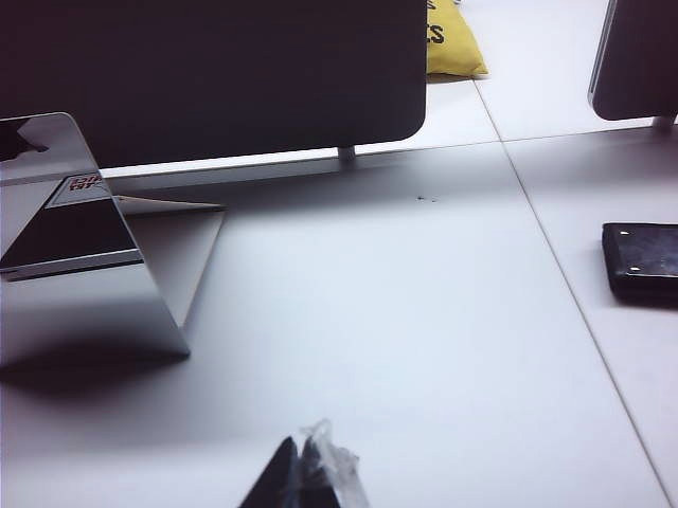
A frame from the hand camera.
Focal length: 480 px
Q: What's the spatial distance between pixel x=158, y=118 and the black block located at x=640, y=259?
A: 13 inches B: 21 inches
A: B
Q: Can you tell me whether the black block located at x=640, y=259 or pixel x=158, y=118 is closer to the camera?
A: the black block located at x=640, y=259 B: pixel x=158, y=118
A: A
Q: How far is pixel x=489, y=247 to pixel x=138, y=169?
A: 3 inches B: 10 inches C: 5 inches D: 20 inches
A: D
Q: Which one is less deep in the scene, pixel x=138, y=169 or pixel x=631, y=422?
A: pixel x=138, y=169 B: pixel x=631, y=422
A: B
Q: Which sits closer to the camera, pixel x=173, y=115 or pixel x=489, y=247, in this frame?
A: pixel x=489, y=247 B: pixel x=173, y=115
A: A
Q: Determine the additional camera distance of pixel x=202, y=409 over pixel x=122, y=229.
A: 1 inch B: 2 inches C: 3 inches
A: B
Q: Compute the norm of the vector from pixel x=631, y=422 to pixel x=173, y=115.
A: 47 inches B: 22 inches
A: B
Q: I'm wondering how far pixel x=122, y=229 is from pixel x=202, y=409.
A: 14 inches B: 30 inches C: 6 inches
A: C
